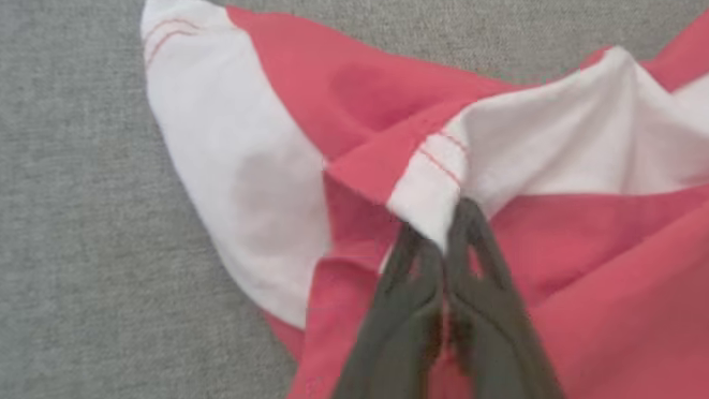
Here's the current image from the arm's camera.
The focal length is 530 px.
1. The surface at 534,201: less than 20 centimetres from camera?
yes
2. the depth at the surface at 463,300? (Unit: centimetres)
7.6 centimetres
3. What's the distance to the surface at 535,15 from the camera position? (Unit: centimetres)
15.9 centimetres
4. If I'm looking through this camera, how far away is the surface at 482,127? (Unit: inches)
4.1 inches
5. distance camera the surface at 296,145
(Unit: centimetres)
11.5 centimetres
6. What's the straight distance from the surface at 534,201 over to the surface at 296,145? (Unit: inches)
2.1 inches
